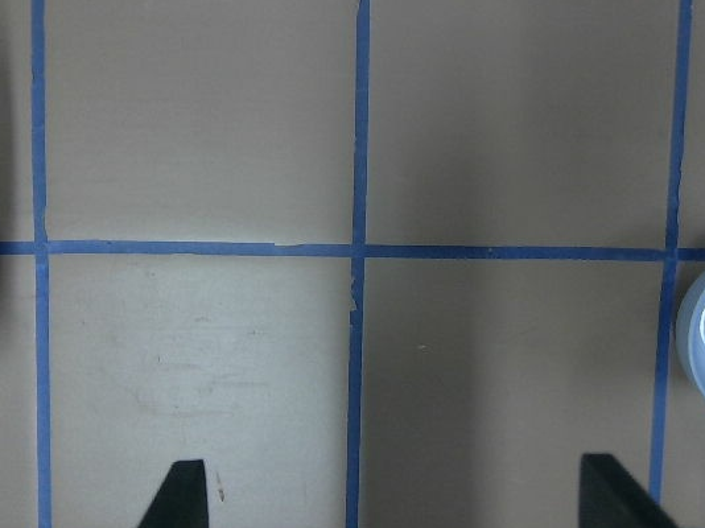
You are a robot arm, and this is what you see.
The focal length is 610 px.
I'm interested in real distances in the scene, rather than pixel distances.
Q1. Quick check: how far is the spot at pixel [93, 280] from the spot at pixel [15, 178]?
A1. 95 mm

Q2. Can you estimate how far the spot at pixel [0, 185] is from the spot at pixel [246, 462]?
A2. 282 mm

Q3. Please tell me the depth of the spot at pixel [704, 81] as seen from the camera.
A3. 466 mm

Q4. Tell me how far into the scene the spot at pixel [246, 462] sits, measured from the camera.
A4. 480 mm

